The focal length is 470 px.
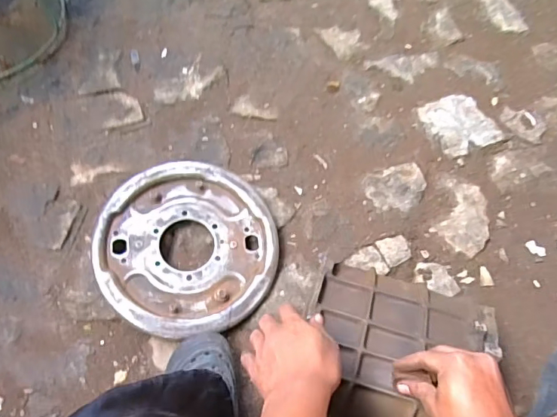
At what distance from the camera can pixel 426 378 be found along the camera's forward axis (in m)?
0.52

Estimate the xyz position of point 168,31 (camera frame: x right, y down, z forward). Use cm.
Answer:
(-23.9, -38.5, 101.4)

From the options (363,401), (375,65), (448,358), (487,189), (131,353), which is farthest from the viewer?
(375,65)

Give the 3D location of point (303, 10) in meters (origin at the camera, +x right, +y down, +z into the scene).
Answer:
(0.056, -0.450, 1.072)

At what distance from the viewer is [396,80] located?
100.1 cm

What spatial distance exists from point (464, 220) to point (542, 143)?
9.95 inches

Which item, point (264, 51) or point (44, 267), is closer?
point (44, 267)

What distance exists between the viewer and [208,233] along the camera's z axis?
0.82 m

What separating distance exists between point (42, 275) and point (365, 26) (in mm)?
836

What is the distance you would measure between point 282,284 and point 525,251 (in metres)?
0.44

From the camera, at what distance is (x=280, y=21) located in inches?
41.55

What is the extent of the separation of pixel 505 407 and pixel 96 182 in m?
0.71

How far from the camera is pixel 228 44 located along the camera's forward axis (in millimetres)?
1013

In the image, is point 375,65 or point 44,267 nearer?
point 44,267

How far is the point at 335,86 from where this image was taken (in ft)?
3.24

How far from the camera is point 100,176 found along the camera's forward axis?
0.86 meters

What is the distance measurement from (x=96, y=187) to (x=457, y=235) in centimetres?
65.4

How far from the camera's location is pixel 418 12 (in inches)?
42.78

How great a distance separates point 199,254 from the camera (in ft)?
2.67

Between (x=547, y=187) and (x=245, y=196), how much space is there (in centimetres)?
56.8

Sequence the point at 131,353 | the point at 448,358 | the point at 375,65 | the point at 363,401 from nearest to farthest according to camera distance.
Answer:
the point at 448,358, the point at 363,401, the point at 131,353, the point at 375,65

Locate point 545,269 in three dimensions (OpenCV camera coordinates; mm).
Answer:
(466, 106, 844)

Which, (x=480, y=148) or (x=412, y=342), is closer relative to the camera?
(x=412, y=342)
